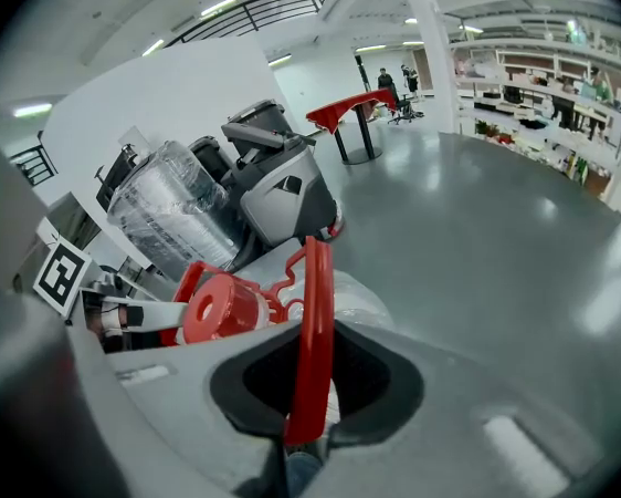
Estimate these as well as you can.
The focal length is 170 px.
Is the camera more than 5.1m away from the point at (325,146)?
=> No
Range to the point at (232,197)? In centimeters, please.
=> Roughly 89.5cm
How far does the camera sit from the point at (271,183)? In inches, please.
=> Roughly 32.7in
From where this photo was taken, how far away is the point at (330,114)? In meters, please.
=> Roughly 1.328m
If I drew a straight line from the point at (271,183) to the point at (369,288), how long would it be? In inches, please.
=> Roughly 29.6in
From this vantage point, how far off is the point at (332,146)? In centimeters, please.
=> Roughly 285.4cm
